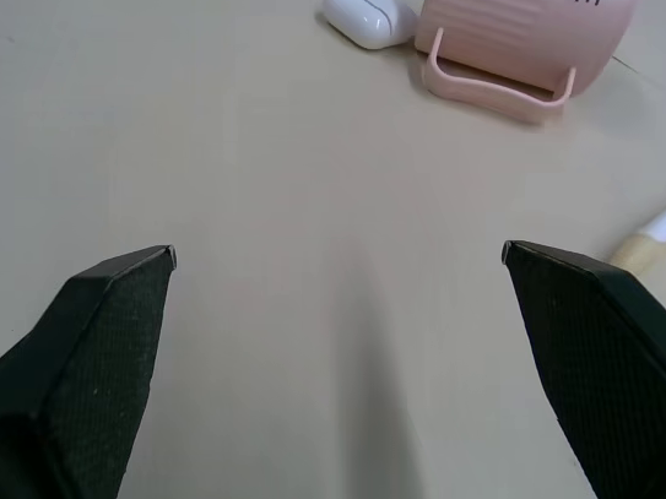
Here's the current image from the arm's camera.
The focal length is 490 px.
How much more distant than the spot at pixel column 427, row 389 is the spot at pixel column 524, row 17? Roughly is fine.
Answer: 87mm
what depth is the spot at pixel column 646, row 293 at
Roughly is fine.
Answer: 71mm
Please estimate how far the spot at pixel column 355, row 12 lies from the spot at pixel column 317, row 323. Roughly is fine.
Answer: 190mm
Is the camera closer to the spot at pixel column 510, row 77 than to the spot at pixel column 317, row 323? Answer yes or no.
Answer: no
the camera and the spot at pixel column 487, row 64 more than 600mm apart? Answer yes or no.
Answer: no
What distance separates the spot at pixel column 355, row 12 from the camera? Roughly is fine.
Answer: 265mm
